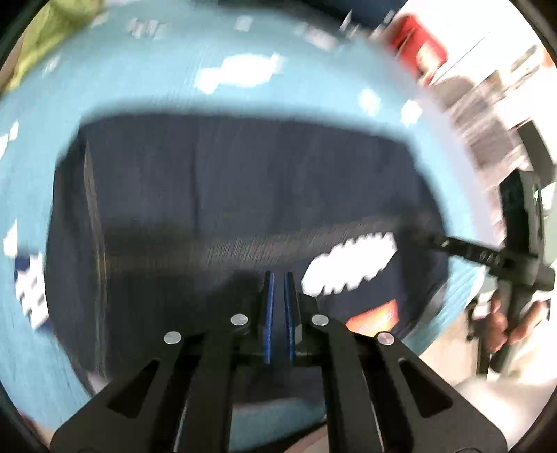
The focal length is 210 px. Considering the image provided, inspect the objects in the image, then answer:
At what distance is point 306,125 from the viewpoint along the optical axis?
23.5 cm

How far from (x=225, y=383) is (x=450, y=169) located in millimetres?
605

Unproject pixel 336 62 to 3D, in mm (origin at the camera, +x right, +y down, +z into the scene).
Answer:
(139, -383, 383)

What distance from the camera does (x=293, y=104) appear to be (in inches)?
9.60

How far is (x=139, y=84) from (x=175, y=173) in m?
0.143

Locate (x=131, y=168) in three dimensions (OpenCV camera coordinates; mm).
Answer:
(-130, -50, 152)

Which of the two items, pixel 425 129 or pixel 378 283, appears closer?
pixel 378 283

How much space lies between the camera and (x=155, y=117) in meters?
0.173

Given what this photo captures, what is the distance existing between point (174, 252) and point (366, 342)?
14.2 centimetres

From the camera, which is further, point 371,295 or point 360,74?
point 360,74

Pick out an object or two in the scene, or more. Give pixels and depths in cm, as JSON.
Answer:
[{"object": "blue tablecloth", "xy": [146, 87], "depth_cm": 17.3}]

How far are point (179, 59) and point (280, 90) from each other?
0.510ft

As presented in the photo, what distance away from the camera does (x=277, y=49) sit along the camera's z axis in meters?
0.308

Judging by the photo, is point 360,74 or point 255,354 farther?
point 360,74

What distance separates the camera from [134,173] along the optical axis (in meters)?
0.153

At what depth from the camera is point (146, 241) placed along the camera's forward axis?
0.474 feet

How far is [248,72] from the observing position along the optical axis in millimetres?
243

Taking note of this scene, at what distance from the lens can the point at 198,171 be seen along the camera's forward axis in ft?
0.562
